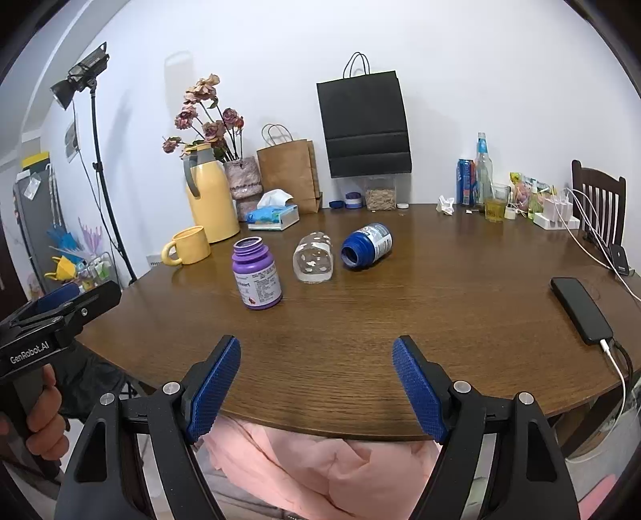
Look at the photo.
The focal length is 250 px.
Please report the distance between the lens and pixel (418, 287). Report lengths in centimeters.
35.6 cm.
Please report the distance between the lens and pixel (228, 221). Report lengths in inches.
28.1 in.
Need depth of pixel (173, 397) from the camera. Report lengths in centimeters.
6.4 cm.
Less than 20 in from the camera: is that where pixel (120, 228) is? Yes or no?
No.
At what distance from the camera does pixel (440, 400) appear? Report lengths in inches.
2.6 in.
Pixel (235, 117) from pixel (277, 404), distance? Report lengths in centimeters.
77.9 cm.
